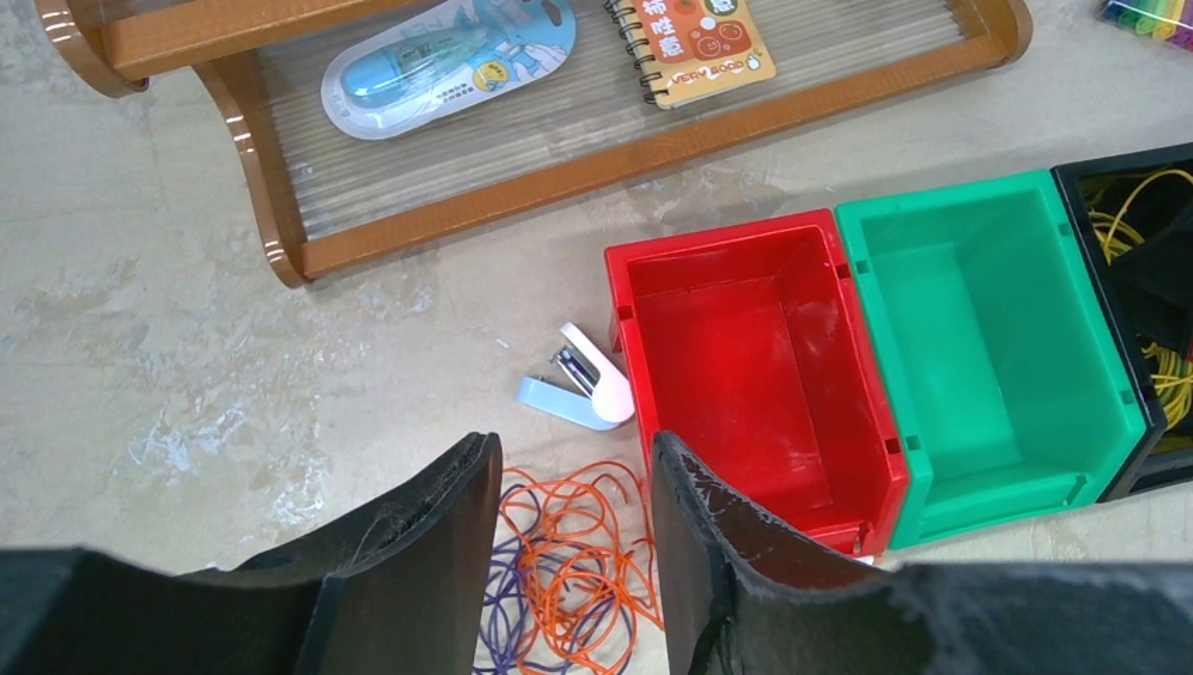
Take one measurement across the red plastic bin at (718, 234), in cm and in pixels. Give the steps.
Actual size ≈ 11.9 cm
Edges: (641, 428), (876, 364)
Size in the image = √((876 − 641)² + (428 − 364)²) = 244 px
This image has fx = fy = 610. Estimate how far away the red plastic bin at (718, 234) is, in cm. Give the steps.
Distance = focal length × actual size ÷ size in the image = 610 × 11.9 ÷ 244 = 29.8 cm
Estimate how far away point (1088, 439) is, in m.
0.313
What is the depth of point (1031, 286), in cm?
32.9
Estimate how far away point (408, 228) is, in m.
0.358
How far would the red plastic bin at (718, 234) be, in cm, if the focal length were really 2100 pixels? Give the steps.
Distance = focal length × actual size ÷ size in the image = 2100 × 11.9 ÷ 244 = 102.4 cm
